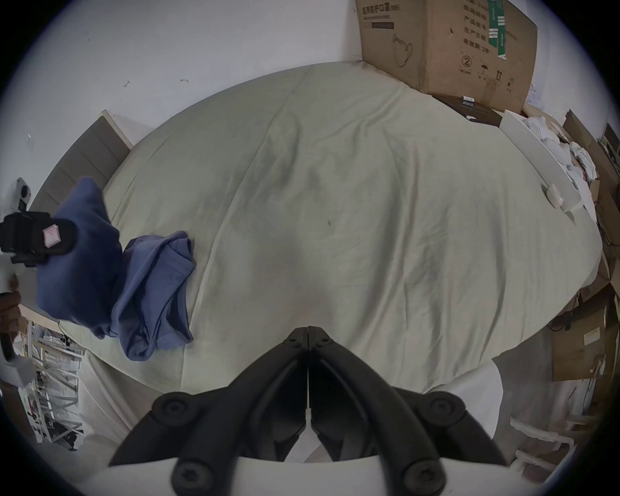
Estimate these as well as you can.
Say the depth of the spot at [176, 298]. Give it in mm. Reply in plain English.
Maybe 189 mm.
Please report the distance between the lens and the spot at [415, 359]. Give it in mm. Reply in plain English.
130 mm.
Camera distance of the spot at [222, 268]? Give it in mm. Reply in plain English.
Close to 200 mm.
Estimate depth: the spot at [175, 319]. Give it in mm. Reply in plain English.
The camera is 176 mm from the spot at [175, 319].
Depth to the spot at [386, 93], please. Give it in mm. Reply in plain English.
358 mm from the camera.
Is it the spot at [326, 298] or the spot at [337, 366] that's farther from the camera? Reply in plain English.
The more distant is the spot at [326, 298].
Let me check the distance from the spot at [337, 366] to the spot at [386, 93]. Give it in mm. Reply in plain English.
approx 559 mm
